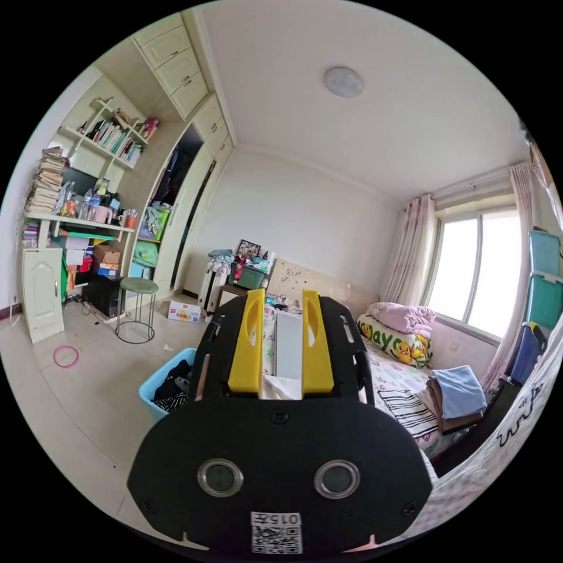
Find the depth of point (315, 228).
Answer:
roughly 2.24 meters
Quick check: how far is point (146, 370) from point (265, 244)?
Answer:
roughly 1.96 meters
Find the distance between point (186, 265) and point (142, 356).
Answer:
roughly 1.62 meters
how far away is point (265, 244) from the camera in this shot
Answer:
roughly 2.23 meters
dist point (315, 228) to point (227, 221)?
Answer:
roughly 1.26 meters
